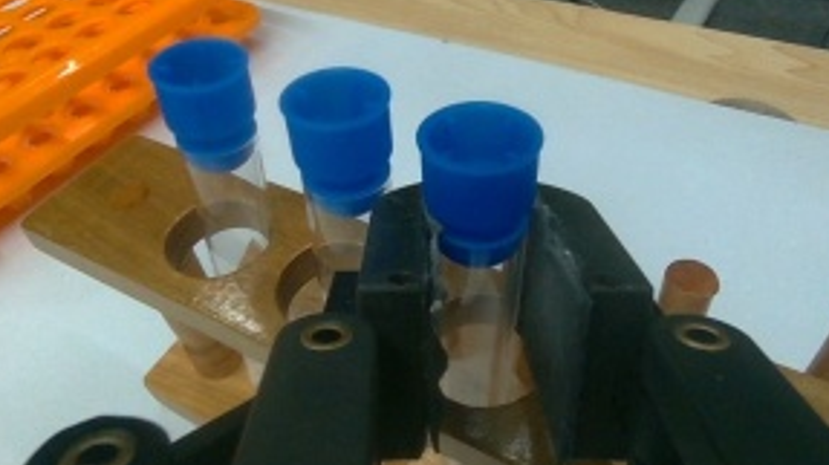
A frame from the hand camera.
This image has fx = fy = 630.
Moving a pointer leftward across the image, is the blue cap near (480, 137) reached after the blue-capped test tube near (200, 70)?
no

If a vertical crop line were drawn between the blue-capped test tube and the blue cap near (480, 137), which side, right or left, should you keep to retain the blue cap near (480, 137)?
right

